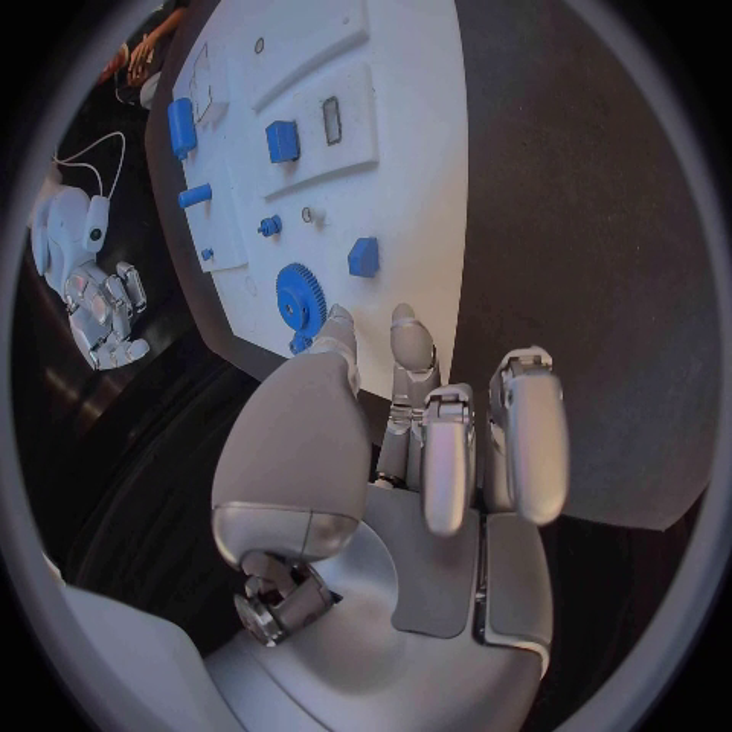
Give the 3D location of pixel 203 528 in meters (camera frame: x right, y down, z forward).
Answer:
(-0.461, 0.358, 0.392)

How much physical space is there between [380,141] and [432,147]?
31 millimetres

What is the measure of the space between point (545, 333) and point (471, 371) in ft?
0.188

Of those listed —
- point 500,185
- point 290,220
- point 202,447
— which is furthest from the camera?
point 202,447

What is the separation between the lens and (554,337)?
0.100 metres

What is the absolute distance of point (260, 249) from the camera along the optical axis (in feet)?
0.635

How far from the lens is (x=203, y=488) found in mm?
470

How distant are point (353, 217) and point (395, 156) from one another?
0.045m

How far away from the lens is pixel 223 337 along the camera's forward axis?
0.397 m

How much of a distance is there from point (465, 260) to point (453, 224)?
1.8 cm

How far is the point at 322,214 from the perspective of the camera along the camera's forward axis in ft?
0.455

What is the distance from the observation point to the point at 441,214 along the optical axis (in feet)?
0.336

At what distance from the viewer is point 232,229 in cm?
18.9

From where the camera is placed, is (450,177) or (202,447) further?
(202,447)

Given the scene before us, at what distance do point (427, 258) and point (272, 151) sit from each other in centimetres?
12.1

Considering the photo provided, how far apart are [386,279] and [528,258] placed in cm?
9.3

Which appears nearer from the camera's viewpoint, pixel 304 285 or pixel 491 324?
pixel 491 324

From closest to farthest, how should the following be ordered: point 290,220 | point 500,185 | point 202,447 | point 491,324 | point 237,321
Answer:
point 500,185
point 491,324
point 290,220
point 237,321
point 202,447

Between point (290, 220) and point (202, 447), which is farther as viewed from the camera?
point (202, 447)

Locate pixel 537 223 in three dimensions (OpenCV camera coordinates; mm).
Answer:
(89, -61, 78)

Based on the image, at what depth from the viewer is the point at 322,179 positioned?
12.4 cm

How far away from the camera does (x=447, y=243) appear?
109mm

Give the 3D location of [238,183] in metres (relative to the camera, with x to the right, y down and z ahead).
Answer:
(-0.139, -0.155, 0.159)
